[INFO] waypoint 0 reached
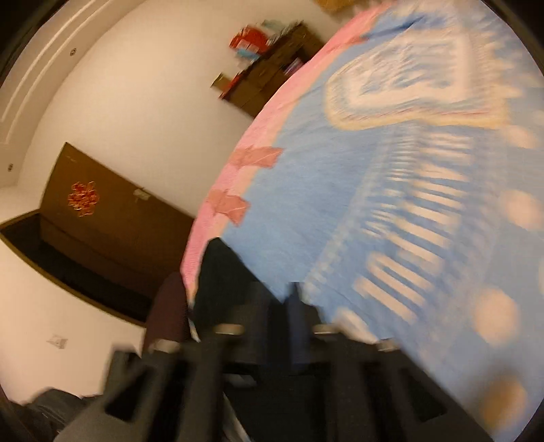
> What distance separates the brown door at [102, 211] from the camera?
148.9cm
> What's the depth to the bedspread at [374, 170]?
18.5cm
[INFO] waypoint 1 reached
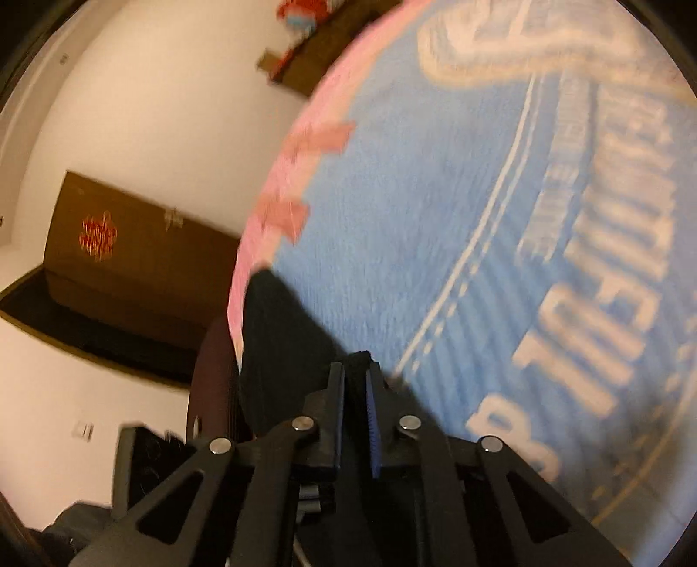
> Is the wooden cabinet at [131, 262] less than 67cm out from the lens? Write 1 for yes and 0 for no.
0
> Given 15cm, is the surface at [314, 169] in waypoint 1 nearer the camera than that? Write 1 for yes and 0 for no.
0
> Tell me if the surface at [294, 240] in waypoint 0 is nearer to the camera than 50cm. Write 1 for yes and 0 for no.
1
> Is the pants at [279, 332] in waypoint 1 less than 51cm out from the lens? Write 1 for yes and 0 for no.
1
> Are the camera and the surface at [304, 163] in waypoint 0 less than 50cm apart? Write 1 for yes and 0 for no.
1
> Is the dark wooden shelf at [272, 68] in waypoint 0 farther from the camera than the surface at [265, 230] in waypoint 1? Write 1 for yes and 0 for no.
1
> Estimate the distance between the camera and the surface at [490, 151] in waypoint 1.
12.0cm
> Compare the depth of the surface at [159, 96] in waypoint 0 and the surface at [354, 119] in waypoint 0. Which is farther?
The surface at [159, 96] in waypoint 0
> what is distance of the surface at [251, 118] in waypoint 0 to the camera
202.3cm
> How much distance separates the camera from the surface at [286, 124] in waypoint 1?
171.3cm
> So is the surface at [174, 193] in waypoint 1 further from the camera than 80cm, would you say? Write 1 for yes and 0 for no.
1
